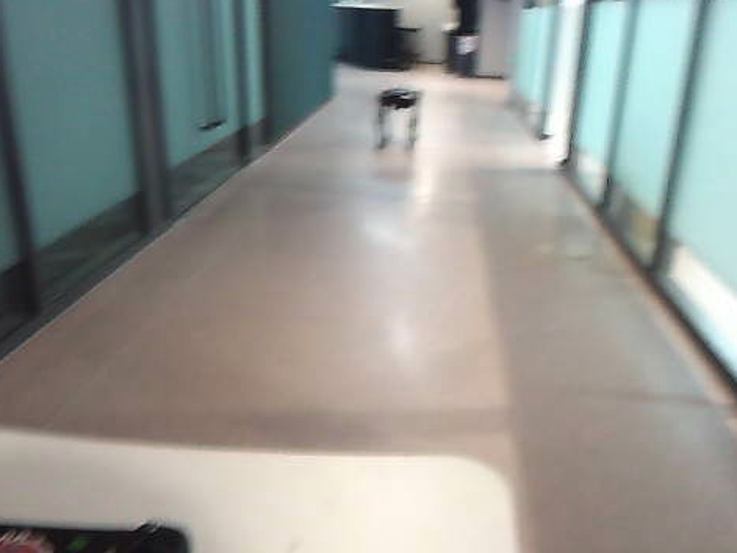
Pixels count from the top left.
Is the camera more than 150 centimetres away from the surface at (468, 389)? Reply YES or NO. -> YES
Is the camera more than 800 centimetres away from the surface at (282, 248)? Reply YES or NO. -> NO
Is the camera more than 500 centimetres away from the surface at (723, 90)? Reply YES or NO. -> NO
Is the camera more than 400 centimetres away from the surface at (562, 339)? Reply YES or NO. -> NO
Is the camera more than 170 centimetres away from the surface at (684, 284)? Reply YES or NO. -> YES
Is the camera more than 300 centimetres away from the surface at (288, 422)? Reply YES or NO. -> NO
